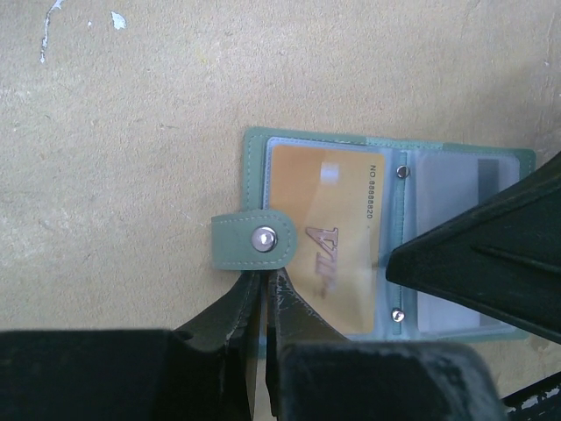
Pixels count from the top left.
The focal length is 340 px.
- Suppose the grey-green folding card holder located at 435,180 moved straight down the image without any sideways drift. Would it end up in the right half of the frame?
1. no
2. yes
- 2.
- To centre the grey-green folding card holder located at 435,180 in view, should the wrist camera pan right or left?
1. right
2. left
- 1.
